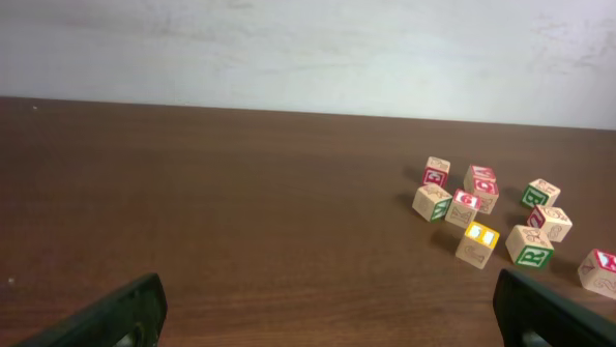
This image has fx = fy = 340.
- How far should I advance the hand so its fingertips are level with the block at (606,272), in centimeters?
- 17.7 centimeters from the fingertips.
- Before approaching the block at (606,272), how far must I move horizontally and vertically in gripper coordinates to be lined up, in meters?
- It's 0.268 meters right and 0.160 meters down in the gripper's frame.
